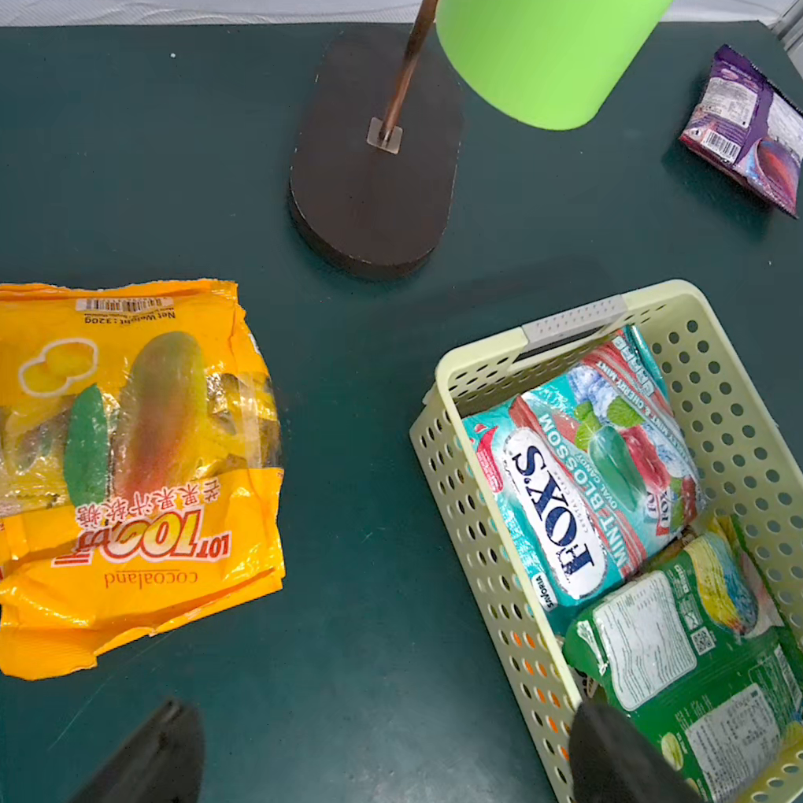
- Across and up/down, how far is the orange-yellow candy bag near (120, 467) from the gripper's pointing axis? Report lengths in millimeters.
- Move 130 mm left and 42 mm down.
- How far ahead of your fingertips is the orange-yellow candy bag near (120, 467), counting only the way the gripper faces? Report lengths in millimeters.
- Approx. 162 mm.
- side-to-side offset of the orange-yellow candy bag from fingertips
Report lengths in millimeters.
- Around 130 mm left.
